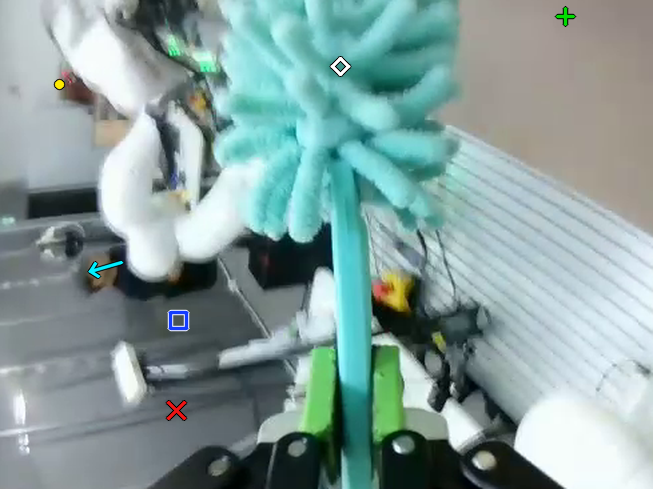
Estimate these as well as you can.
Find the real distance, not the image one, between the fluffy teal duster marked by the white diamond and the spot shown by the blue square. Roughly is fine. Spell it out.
four hundred sixty-seven centimetres
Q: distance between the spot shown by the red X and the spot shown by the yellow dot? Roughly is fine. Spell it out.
four hundred twenty-one centimetres
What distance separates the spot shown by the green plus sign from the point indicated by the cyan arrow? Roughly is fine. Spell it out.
two hundred seventy-eight centimetres
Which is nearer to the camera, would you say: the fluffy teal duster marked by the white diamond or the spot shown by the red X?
the fluffy teal duster marked by the white diamond
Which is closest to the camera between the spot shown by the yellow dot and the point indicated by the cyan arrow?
the point indicated by the cyan arrow
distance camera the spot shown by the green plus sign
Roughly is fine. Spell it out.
fifty-seven centimetres
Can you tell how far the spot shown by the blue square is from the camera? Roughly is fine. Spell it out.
four hundred fifty centimetres
